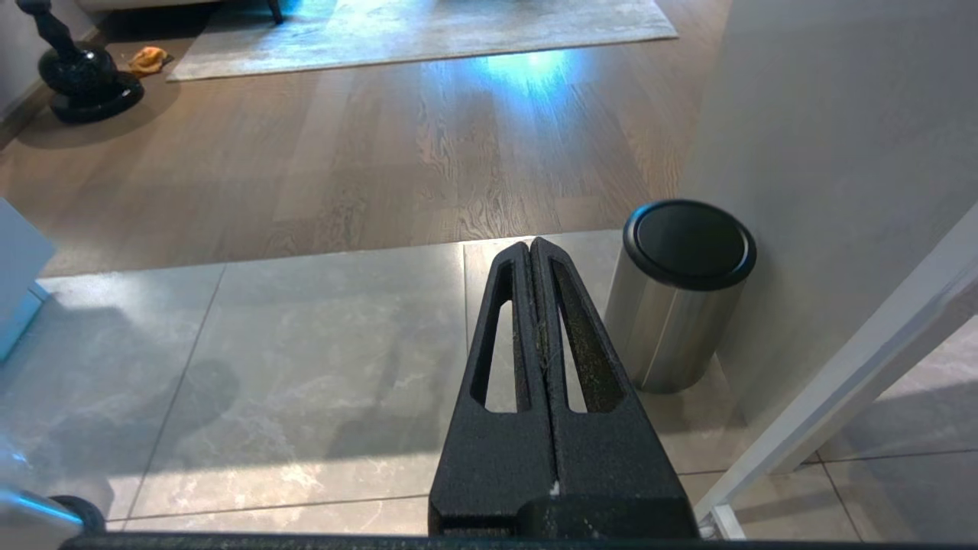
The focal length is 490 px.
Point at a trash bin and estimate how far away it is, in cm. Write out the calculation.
Position in the image: (688, 257)
Edge pixels: (616, 270), (727, 320)
Apparent size = sqrt((727 - 616)**2 + (320 - 270)**2) = 122 px
Physical size ~ 19.4 cm
Distance from the camera = focal length * physical size / apparent size = 490 * 19.4 / 122 = 77.9 cm
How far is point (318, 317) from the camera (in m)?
1.09
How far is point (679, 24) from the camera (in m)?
1.97
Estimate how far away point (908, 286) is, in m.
0.35
